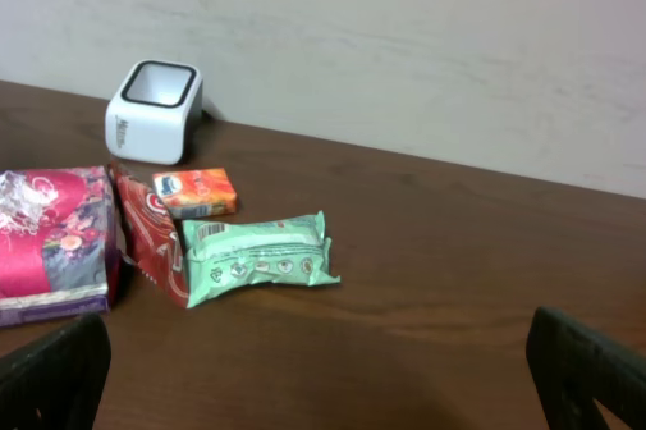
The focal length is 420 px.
How far does the scanner seen at 154,110 sit to either side of the jaws? In centimetres, please. Answer in JSON. Use signs: + is right.
Answer:
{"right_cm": -17.6}
How far in front of the tool tip does the mint packet seen at 255,257 sit along the gripper's pointing direction, ignoring sideways offset? In centimetres, please. Answer in JSON.
Answer:
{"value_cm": 20.1}
You're trying to reach the mint packet seen at 255,257. Move left or right? Answer in JSON.
Answer:
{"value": "left"}
How far to go forward till I'm level with the scanner seen at 154,110? In centimetres, please. Answer in JSON.
Answer:
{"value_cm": 37.9}
